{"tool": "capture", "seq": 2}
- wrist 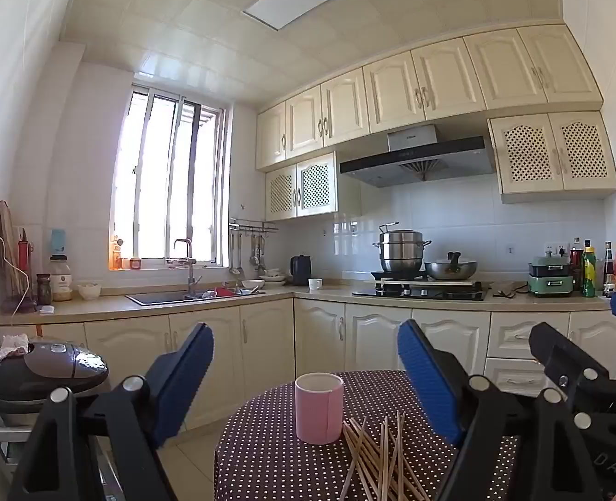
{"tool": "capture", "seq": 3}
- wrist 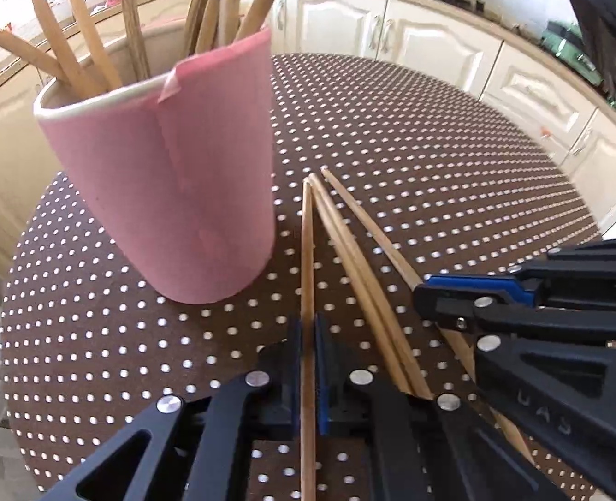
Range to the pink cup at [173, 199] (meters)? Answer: Looks like 0.08 metres.
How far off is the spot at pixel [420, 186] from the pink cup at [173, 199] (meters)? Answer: They're about 0.18 metres apart.
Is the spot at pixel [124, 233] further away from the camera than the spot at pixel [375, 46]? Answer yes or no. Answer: no
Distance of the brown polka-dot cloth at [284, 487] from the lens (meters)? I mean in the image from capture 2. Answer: It's 0.26 metres away.
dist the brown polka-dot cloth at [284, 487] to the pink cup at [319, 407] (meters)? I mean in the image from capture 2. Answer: Best guess: 0.14 metres.
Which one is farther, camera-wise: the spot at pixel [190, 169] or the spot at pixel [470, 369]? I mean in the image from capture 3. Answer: Farther: the spot at pixel [470, 369]
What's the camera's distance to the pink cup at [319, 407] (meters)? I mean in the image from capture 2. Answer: Somewhere near 0.38 metres.
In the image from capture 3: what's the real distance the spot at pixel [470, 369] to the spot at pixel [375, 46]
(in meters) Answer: 1.05 metres
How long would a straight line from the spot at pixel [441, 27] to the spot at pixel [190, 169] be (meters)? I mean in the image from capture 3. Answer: It's about 1.02 metres.
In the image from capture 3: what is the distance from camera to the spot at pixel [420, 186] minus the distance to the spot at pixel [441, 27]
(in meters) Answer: -0.43 metres.
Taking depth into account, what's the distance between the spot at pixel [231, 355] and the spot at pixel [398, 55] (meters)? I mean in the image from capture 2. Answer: It comes to 2.20 metres.
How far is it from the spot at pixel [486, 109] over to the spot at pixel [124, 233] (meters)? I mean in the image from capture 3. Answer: It comes to 0.44 metres.
